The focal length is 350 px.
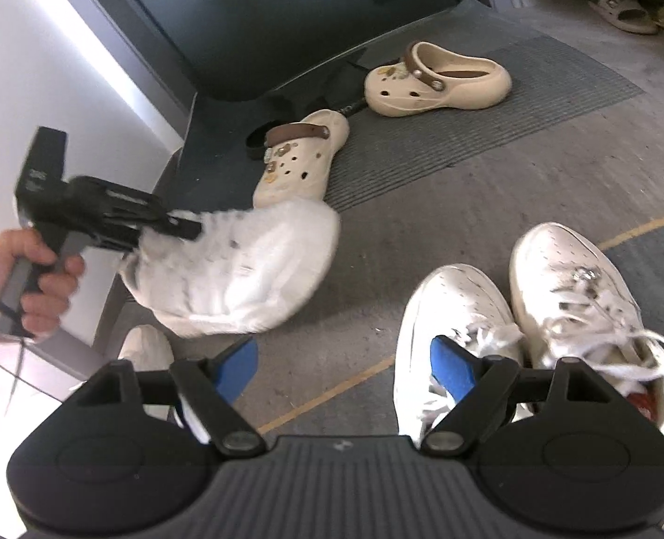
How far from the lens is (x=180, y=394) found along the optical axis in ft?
0.246

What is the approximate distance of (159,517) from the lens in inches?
1.50

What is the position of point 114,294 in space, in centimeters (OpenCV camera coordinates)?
(-44.8, 5.3, 61.1)

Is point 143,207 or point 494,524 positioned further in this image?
point 143,207

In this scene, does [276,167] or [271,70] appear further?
[271,70]

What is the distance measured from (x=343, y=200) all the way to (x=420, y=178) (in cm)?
11.3

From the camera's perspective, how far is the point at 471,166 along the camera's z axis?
38.6cm

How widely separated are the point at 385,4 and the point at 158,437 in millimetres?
1109

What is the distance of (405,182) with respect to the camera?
434 millimetres

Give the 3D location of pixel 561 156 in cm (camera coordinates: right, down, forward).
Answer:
(26.6, -13.2, 32.3)

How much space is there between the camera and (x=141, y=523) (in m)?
0.036

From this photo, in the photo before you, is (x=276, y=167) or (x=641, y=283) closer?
(x=641, y=283)

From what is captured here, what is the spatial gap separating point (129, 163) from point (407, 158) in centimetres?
71.8

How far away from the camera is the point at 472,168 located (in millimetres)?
384

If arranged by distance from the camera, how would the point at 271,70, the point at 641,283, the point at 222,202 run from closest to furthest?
1. the point at 641,283
2. the point at 222,202
3. the point at 271,70

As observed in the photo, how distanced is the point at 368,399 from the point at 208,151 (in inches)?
33.40

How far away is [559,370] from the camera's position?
0.073 m

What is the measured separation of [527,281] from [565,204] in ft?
0.496

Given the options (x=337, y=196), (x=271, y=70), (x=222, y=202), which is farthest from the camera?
(x=271, y=70)

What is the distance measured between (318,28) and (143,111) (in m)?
0.571

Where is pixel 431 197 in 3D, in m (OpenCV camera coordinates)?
(0.116, -0.085, 0.391)

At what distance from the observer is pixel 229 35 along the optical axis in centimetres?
84.5

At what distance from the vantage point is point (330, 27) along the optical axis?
850 millimetres
